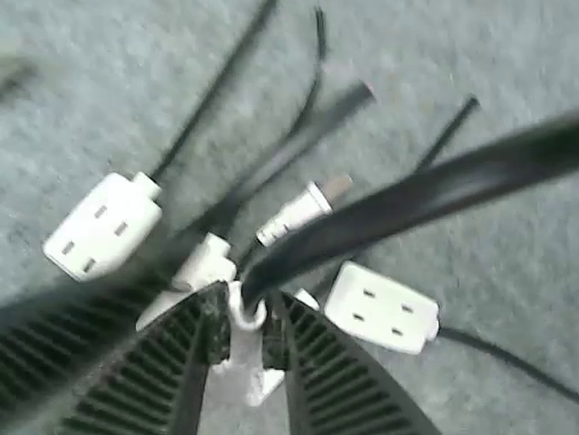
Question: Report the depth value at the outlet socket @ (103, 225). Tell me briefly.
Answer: 9.1 in.

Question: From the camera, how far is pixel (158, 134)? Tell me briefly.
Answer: 10.0 in, roughly.

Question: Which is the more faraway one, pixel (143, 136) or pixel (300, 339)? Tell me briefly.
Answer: Pixel (143, 136) sits farther back.

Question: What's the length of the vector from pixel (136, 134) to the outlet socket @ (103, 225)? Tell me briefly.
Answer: It's about 2.0 in.

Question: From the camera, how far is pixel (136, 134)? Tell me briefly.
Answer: About 10.0 in.

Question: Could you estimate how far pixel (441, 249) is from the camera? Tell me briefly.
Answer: 10.6 in or so.

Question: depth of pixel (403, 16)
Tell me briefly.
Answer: It's 10.7 in away.

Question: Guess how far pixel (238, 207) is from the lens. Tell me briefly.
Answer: 10.0 in from the camera.

